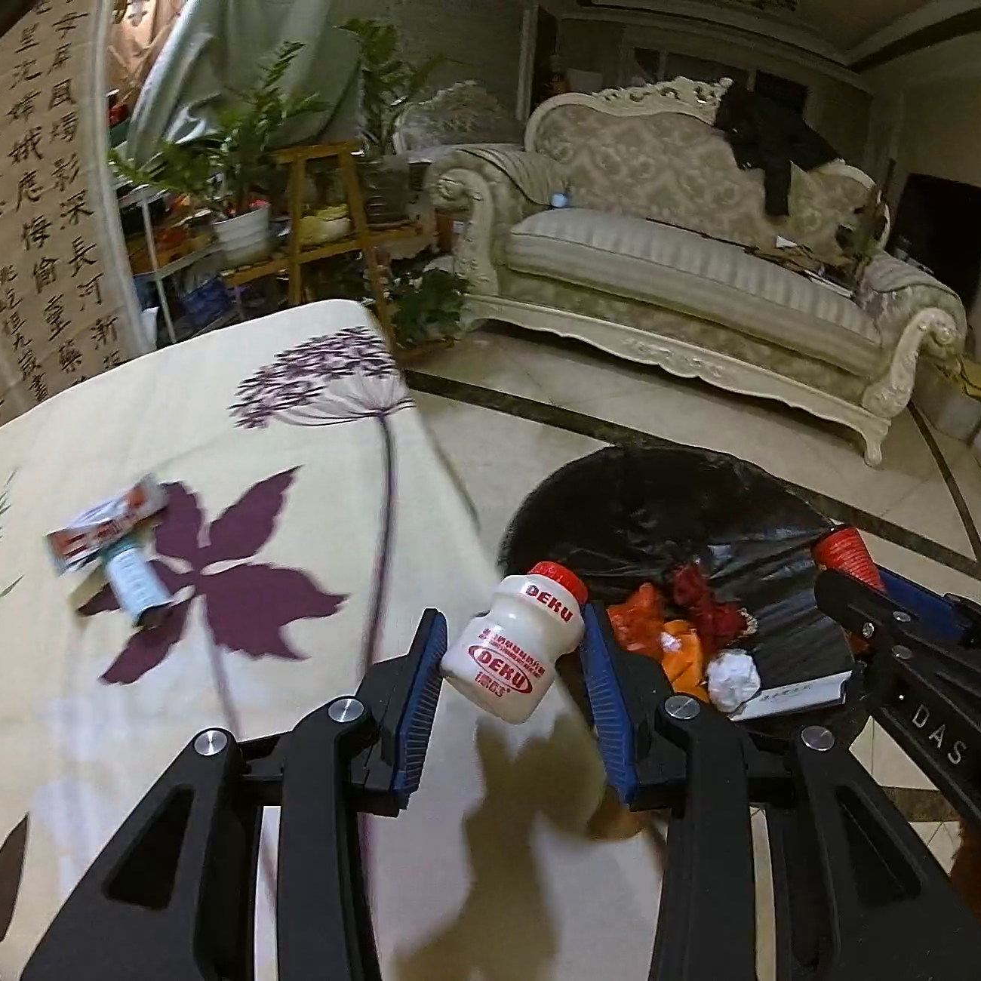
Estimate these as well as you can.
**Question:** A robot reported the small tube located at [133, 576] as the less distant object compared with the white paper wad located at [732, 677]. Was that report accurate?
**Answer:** yes

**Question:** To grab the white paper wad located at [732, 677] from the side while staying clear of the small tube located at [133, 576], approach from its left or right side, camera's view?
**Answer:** right

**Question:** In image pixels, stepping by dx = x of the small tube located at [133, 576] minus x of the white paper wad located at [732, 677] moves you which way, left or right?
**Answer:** left

